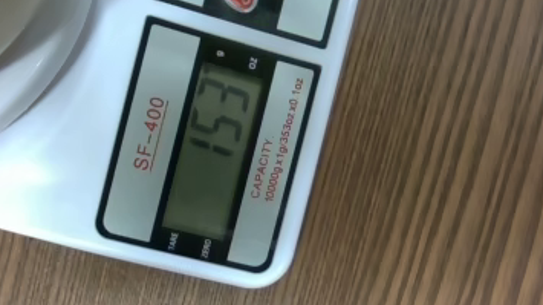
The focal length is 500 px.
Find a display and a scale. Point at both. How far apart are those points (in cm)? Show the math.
Display: pixel (205, 189), depth ≈ 15.4 cm
Scale: pixel (124, 147), depth ≈ 15.0 cm
Gap across the image ≈ 2.7 cm
Depth gap = 15.4 - 15.0 = 0.4 cm
Total distance = √(gap across the image² + depth gap²) = √(2.7² + 0.4²) = 2.7 cm
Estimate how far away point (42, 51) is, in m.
0.139
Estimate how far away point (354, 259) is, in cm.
17.3
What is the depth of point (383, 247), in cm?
17.3
